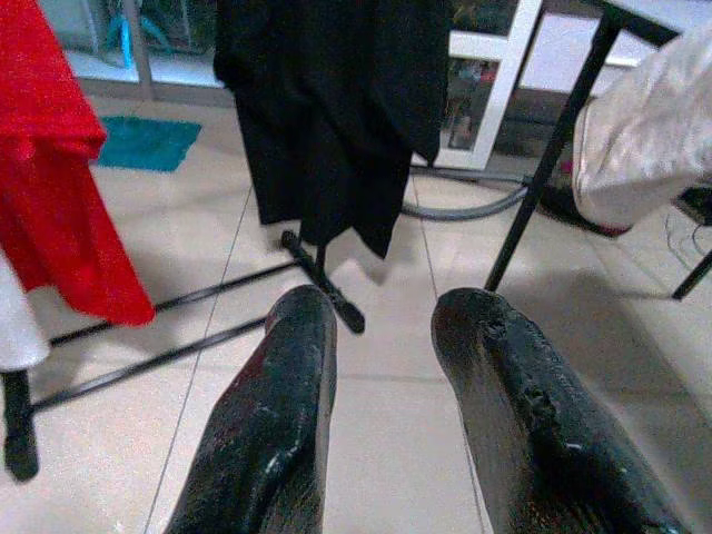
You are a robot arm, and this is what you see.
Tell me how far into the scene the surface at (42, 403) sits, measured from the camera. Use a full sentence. The surface at (42, 403) sits 781mm from the camera.
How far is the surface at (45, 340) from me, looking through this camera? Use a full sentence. Looking through the camera, the surface at (45, 340) is about 697mm away.
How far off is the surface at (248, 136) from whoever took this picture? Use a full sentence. From the viewpoint of this photo, the surface at (248, 136) is 845mm away.
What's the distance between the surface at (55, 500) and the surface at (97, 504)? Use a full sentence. The vector from the surface at (55, 500) to the surface at (97, 504) has a length of 62mm.
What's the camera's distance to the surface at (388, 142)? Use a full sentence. In this image, the depth of the surface at (388, 142) is roughly 774mm.
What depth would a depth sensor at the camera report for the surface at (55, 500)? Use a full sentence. The camera sees the surface at (55, 500) at a depth of 670mm.
